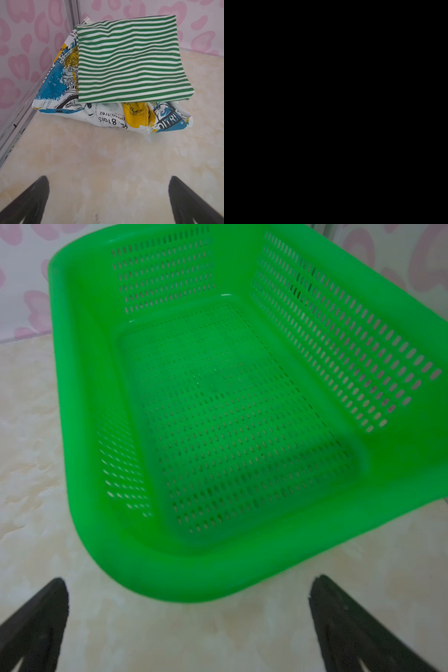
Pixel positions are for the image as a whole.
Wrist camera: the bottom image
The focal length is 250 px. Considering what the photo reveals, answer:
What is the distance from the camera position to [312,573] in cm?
20.4

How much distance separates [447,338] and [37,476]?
0.35 m

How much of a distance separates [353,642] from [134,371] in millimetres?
295

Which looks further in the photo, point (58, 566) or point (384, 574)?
point (384, 574)

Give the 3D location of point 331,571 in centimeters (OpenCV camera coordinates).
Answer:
(8.0, 8.8, 20.7)

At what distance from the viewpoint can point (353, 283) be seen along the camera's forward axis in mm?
236

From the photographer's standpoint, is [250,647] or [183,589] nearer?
[183,589]

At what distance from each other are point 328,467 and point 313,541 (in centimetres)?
13.8

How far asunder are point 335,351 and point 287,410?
6.8 cm

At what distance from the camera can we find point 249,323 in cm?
34.9

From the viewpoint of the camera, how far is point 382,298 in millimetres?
220

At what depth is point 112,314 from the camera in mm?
314

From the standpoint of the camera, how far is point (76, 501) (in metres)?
0.12

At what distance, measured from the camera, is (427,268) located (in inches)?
11.21

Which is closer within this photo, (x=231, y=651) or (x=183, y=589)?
(x=183, y=589)

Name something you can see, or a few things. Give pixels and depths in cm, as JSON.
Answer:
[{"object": "green basket", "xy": [63, 379], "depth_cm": 15.9}]

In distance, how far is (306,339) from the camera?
11.50 inches

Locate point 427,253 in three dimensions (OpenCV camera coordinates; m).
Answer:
(0.197, -0.181, 0.282)
